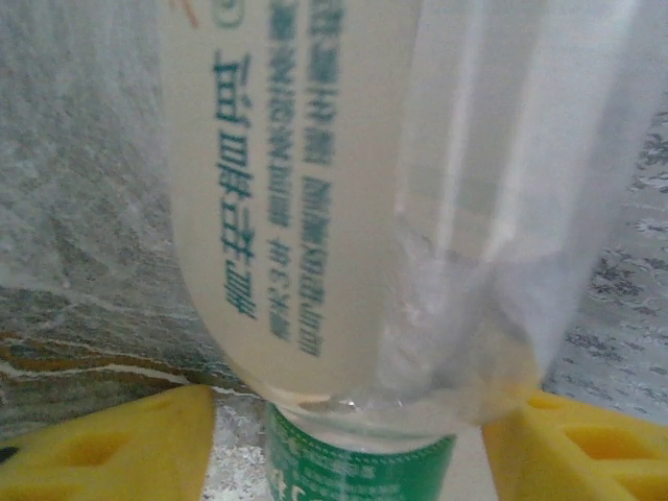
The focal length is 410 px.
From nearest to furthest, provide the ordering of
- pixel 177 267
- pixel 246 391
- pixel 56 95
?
pixel 56 95 → pixel 177 267 → pixel 246 391

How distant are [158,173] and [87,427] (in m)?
0.046

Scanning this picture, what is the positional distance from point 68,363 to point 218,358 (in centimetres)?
3.1

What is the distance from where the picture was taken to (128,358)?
0.077 m

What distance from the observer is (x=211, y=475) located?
102 millimetres

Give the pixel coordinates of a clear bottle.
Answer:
(314, 208)

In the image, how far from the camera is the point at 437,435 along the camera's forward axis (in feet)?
0.224

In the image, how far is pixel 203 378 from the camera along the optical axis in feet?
0.301

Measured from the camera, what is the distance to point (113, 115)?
64 mm

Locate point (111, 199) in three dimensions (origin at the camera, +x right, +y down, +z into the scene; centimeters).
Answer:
(-3.8, -0.8, 6.7)

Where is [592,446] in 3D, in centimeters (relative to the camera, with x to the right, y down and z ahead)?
(4.4, 3.4, 7.0)

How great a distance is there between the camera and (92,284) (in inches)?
2.71

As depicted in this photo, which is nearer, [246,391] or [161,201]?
[161,201]

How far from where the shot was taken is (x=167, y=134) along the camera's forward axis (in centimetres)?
7.1

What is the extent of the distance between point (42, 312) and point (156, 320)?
1.9cm

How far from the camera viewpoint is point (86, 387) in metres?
0.073

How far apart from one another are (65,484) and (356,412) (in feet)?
0.140

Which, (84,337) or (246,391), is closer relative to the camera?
(84,337)
